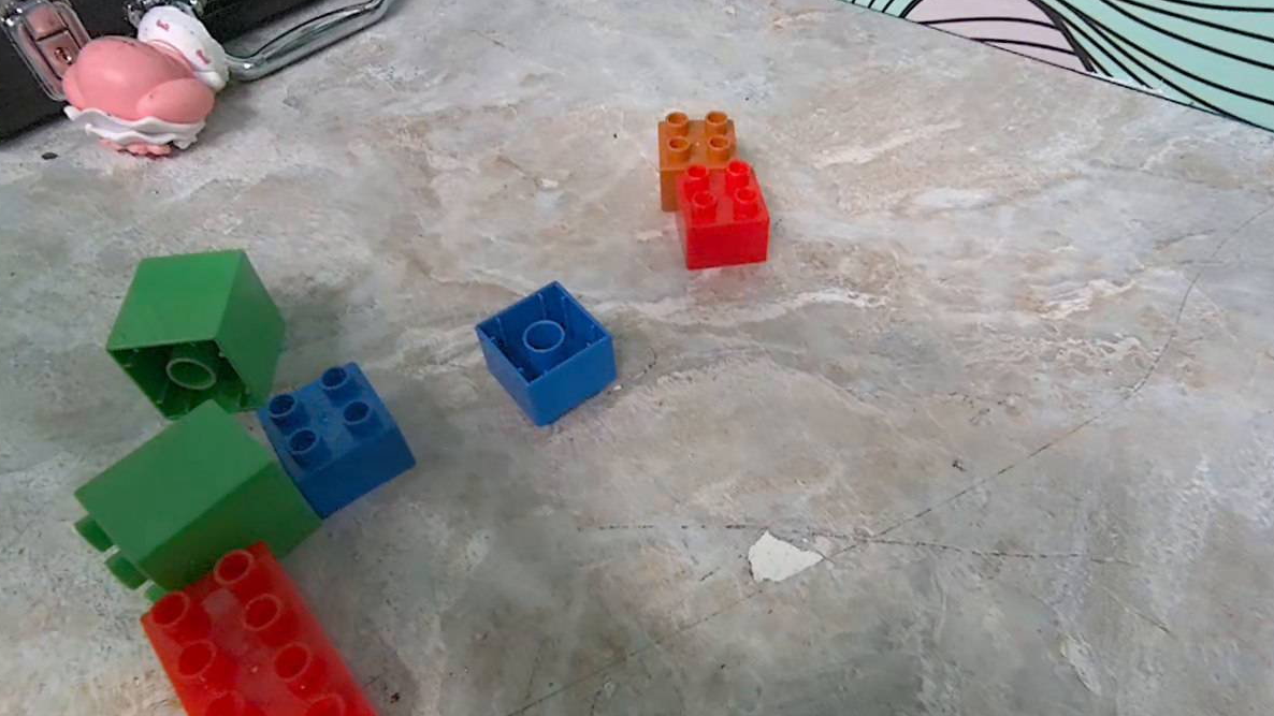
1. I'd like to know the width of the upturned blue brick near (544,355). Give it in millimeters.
About 36 mm across.
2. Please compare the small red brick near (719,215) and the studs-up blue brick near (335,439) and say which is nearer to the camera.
Closer: the studs-up blue brick
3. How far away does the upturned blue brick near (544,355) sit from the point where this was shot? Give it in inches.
It's 9.1 in away.
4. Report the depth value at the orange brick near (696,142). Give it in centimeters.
That's 30.3 cm.
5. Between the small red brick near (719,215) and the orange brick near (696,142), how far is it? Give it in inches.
About 2.0 in, straight-line.
